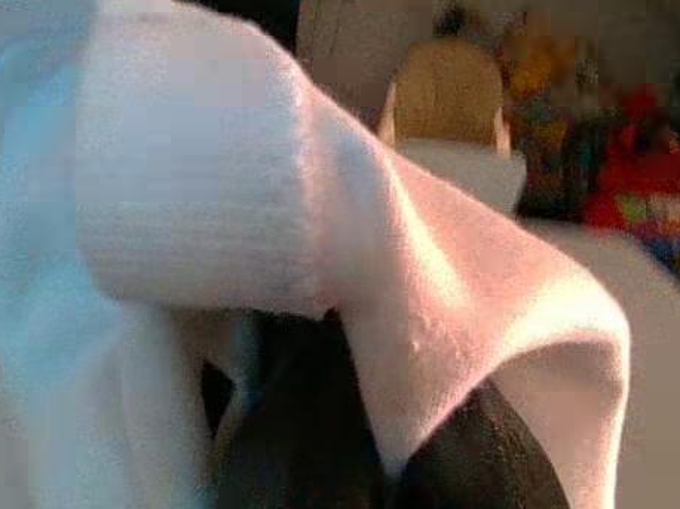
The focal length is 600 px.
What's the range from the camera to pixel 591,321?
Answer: About 8.0 cm
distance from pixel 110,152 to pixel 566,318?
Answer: About 5.7 cm
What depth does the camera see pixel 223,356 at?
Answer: About 8.0 cm
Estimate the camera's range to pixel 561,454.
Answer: About 8.9 cm
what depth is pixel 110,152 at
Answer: About 6.0 cm
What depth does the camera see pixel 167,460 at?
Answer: About 7.7 cm
